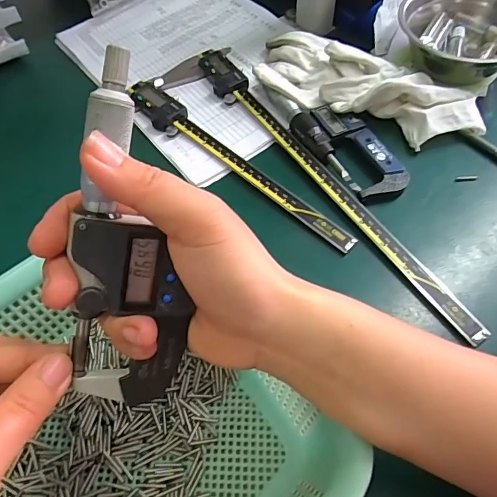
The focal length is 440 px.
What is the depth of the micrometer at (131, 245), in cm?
18.8
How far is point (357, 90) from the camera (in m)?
0.397
